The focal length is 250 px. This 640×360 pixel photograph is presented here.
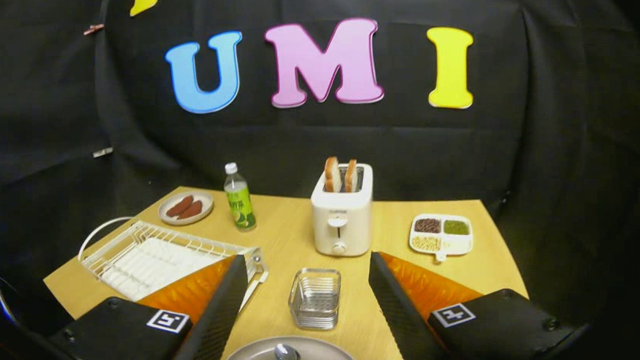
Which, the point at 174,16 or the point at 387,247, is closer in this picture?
the point at 387,247

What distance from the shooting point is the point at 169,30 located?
26.10 inches

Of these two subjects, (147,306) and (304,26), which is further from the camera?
(304,26)

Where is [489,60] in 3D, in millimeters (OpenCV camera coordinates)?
(579, -439, 608)

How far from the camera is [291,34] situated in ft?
2.13

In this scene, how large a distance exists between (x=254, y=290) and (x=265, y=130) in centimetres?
57.2

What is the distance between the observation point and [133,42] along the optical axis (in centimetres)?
68.8

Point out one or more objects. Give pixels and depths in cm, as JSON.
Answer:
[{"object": "basket", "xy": [315, 298], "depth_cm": 42.7}]

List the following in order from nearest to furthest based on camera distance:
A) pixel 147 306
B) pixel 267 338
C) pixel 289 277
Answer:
pixel 147 306 → pixel 267 338 → pixel 289 277

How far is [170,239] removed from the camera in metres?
0.59

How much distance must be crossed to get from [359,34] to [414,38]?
17.6cm

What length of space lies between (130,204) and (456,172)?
144.3cm

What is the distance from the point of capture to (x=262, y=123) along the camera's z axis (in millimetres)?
798

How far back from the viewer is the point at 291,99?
0.75 m

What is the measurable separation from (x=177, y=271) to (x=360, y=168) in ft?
1.76

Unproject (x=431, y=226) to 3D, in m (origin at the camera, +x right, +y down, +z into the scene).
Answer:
(0.286, 0.142, 0.594)

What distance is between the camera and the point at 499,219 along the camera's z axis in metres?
0.88

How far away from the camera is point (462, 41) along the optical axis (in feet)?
1.96
